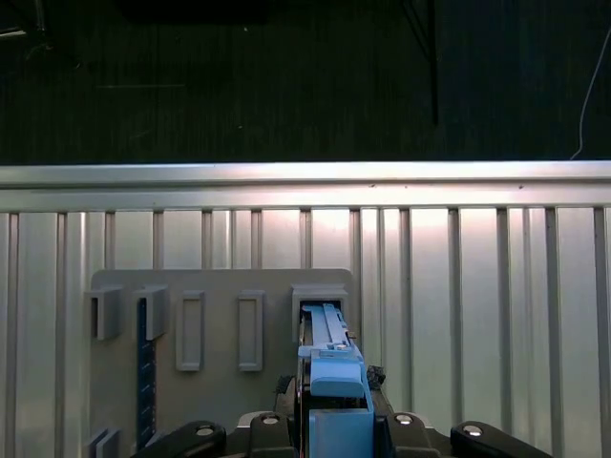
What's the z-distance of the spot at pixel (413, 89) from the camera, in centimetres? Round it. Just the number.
113
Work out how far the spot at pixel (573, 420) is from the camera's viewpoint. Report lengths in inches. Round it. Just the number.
12
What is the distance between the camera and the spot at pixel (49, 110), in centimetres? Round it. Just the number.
111
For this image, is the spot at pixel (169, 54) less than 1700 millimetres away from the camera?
Yes
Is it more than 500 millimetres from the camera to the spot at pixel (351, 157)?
Yes
